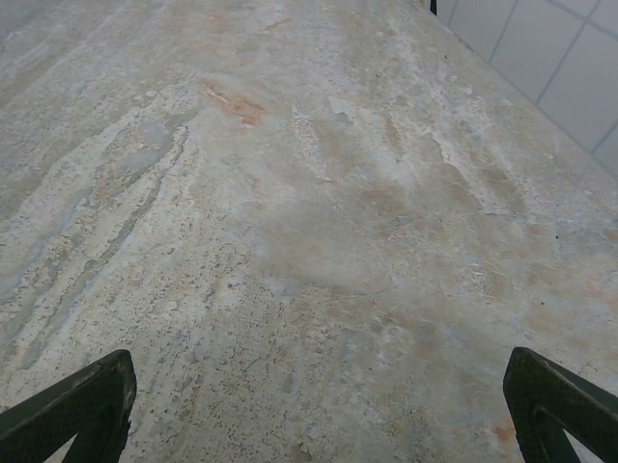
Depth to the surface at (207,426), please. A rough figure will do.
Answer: Looks like 11 cm.
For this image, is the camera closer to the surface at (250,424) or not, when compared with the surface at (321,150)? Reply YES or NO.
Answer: YES.
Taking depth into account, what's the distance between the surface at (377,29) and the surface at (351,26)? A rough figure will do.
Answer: It's about 2 cm.
